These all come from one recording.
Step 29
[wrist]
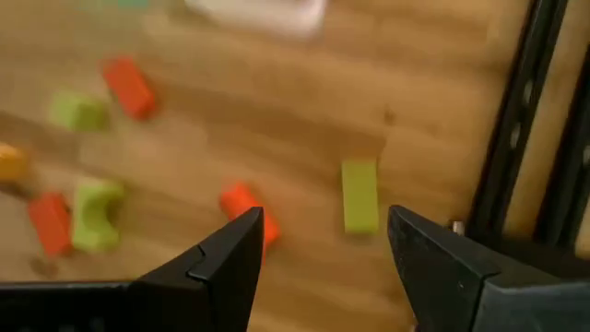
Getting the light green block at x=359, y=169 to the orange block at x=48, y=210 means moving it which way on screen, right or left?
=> left
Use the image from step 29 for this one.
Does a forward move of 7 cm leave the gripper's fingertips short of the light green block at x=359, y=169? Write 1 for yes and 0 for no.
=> 1
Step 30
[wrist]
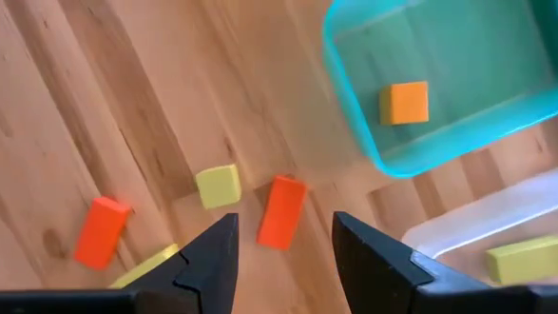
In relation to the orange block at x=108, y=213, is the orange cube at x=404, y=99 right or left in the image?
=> right
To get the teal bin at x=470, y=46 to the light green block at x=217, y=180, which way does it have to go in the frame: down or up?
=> down
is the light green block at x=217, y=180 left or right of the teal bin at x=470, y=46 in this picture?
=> left
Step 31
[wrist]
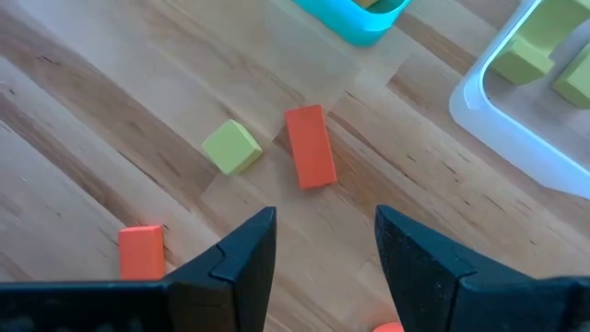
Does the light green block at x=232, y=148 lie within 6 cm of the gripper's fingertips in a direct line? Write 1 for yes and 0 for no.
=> 0
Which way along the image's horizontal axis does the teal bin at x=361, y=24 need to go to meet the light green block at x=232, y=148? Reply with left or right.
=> left
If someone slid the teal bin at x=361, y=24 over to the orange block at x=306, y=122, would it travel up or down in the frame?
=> down
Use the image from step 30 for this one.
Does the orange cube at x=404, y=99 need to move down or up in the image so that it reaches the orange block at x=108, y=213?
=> down
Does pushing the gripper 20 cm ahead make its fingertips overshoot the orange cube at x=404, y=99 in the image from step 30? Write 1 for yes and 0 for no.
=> 1
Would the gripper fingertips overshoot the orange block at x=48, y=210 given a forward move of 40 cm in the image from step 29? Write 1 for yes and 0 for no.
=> 1
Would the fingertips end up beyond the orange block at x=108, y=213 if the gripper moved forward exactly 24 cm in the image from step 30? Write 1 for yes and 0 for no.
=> 1
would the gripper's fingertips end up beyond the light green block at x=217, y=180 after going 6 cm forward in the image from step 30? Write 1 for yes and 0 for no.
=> 0
